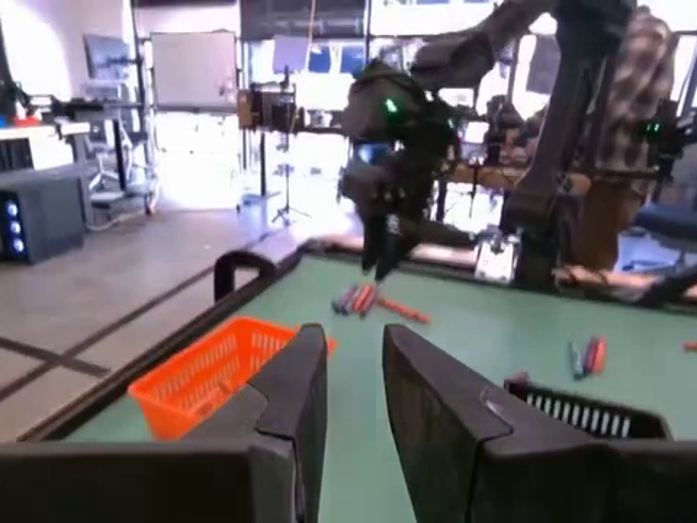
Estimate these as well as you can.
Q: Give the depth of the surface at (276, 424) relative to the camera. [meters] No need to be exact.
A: 0.06 m
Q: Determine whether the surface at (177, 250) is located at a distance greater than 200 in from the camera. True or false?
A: false
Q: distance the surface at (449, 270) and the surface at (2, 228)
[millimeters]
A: 2787 mm
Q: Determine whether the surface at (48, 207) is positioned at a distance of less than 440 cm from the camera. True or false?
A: true
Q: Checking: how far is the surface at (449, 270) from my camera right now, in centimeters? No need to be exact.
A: 80 cm
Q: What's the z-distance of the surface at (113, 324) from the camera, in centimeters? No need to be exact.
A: 203 cm
